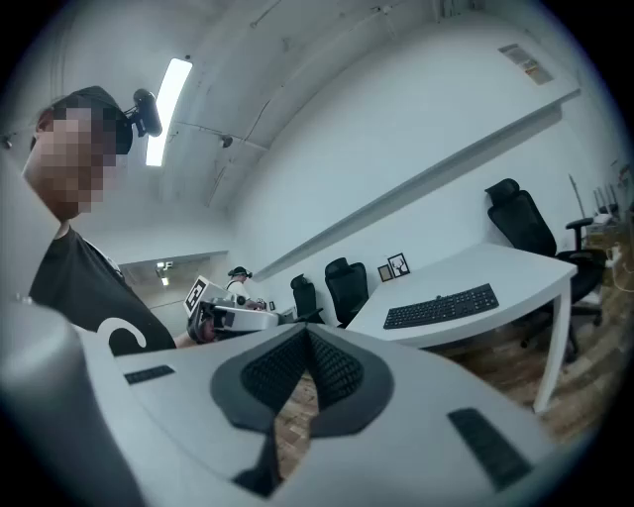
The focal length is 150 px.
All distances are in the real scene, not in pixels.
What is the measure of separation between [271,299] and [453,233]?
2558 millimetres

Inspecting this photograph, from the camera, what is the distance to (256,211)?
2133mm

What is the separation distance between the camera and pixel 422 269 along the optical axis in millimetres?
1064

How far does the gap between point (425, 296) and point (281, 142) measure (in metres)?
2.185

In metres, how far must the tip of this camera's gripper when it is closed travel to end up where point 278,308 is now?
2.480

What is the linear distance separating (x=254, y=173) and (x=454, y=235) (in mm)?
2581

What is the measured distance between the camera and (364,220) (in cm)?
139.3

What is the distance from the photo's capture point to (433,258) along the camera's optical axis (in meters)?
1.067

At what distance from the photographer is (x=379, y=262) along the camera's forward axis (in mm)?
1351

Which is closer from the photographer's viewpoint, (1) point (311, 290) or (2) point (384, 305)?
(2) point (384, 305)

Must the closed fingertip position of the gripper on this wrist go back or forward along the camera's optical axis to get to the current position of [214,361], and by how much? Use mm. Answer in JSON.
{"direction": "back", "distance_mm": 52}

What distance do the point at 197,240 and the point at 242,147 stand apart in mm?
1594

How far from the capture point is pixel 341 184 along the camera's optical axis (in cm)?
132.8

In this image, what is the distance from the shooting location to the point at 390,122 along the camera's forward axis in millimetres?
965

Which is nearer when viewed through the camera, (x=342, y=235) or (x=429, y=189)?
(x=429, y=189)

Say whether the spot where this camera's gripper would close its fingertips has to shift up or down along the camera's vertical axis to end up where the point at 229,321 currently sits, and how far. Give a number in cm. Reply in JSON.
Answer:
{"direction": "down", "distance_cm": 5.8}

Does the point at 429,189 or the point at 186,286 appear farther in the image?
the point at 186,286

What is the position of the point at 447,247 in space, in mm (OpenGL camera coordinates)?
(1083, 40, -989)

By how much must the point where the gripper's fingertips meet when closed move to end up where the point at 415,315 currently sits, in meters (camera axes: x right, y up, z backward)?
(0.387, -0.187, -0.371)

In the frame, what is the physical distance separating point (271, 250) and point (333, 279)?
38.45 inches

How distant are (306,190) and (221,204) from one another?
1949 mm

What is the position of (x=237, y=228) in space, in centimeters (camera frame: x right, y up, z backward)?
(-140.2, 42.9, -251.6)

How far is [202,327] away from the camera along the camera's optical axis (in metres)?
0.191

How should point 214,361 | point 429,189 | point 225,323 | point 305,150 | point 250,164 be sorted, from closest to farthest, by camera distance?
point 214,361 < point 225,323 < point 429,189 < point 305,150 < point 250,164

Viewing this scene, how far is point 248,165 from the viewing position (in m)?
1.969

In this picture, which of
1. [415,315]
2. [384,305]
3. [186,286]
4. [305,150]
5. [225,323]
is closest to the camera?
[225,323]

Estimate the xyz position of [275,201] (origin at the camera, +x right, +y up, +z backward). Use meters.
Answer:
(-0.505, 0.657, -1.857)
